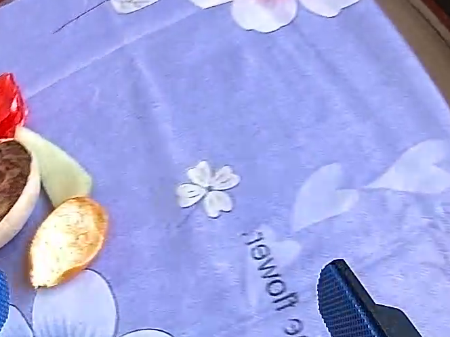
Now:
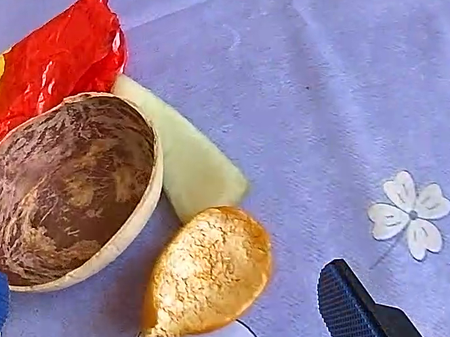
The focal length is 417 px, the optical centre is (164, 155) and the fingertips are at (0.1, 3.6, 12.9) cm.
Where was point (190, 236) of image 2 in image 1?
[60, 219]
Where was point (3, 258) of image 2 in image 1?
out of view
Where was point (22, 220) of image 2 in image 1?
out of view
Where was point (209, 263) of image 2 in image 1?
[75, 236]
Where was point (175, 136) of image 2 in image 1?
[53, 160]
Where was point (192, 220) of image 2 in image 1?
[57, 208]
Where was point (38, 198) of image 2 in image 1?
out of view
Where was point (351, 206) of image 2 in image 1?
[164, 189]
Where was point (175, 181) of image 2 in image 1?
[52, 187]
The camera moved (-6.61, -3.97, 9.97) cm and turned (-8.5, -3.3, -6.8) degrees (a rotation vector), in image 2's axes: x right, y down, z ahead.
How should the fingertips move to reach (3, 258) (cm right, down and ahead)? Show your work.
Same point in image 1: out of view, so can't triangulate
Depth ~ 18.0 cm
Right of the camera ~ -7.5 cm
Down from the camera ~ 4.8 cm
From the fingertips = (right, down, depth) - fingertips = (-7.5, 4.8, 18.0) - (0.1, 3.6, 12.9) = (-7.6, 1.2, 5.1) cm
Between the fingers? no
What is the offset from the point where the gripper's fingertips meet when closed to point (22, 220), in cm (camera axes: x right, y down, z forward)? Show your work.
Same point in image 1: out of view, so can't triangulate
Depth ~ 20.1 cm
Right of the camera ~ -7.2 cm
Down from the camera ~ 3.3 cm
From the fingertips = (right, down, depth) - fingertips = (-7.2, 3.3, 20.1) - (0.1, 3.6, 12.9) = (-7.3, -0.3, 7.2) cm
Between the fingers? no
